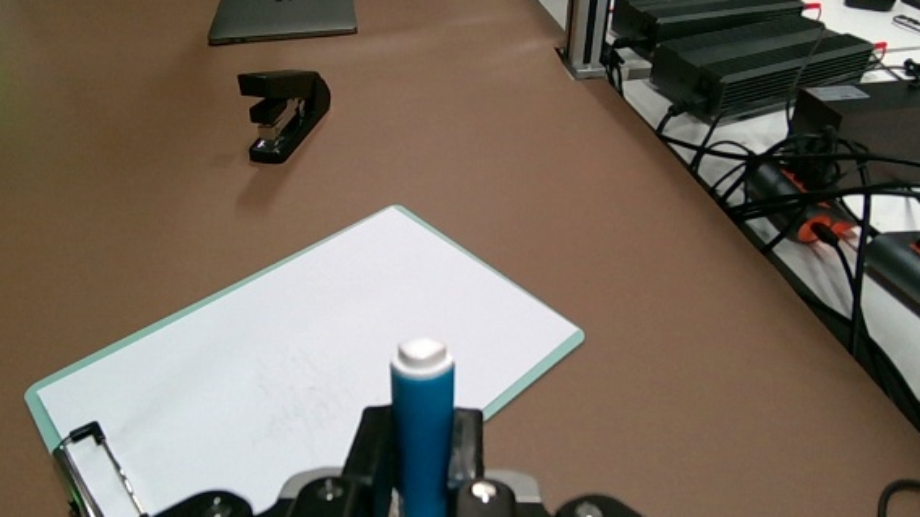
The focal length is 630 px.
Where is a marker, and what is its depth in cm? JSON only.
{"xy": [421, 365], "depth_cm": 14.4}
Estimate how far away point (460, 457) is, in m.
0.134
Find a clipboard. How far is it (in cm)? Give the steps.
Pixel: (242, 393)
Opposite edges: (72, 494), (506, 278)
Apparent size = √((506 - 72)² + (494 - 278)²) = 485 px
Physical size ≈ 30.7 cm
Depth = focal length × physical size / apparent size = 630 × 30.7 / 485 = 39.9 cm
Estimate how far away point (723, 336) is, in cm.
44.5
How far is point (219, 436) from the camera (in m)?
0.375
